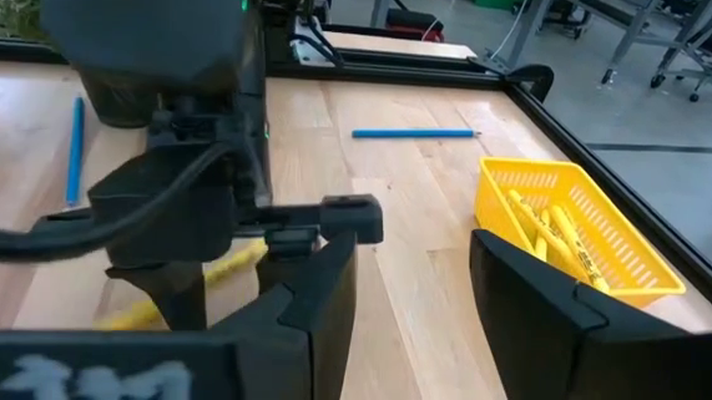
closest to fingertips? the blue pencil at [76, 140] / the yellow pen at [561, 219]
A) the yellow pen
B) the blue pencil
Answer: A
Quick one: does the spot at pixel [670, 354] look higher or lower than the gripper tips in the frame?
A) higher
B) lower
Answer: B
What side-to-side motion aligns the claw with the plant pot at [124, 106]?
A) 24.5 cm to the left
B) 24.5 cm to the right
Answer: A
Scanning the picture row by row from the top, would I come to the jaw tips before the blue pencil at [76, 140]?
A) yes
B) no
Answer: B
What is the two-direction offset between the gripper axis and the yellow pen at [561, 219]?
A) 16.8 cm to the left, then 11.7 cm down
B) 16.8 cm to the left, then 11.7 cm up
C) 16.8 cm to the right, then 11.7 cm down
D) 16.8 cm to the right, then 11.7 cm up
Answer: C
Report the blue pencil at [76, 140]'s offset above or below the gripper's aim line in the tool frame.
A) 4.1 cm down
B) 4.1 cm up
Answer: A
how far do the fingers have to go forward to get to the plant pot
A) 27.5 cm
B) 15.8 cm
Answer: A
